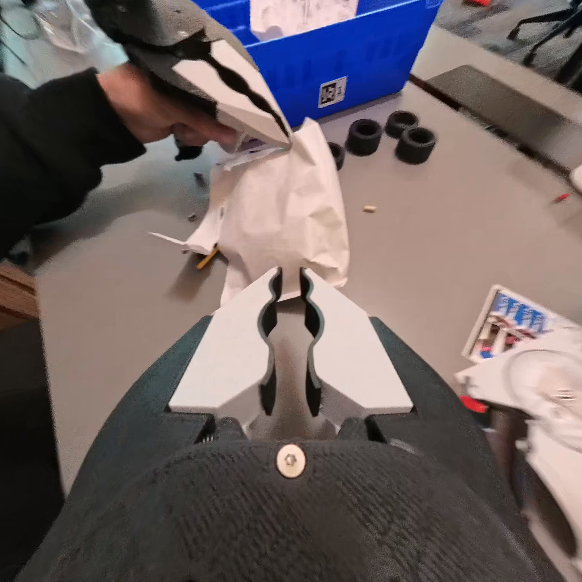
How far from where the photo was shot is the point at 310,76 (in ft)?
0.999

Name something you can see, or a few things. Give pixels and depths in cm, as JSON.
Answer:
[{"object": "bag", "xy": [283, 214], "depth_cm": 19.7}]

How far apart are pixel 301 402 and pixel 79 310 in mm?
233

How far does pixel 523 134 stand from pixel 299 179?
359 millimetres

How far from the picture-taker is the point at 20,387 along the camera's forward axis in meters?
0.242

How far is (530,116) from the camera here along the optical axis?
0.349 meters

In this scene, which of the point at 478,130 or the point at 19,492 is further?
the point at 478,130

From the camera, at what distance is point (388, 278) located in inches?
9.74

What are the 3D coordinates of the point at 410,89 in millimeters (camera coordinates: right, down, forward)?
(190, -319, 387)

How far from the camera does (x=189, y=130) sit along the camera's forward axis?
242mm

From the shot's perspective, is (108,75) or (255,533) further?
(108,75)

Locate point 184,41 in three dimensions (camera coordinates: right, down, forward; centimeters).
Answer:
(-8.5, -19.7, 19.3)

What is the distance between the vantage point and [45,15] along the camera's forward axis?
45.0 cm

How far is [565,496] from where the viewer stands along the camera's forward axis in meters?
0.154

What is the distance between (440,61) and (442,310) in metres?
0.467

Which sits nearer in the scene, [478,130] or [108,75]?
[108,75]

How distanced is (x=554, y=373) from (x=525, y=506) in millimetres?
99

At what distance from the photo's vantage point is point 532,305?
0.753 feet
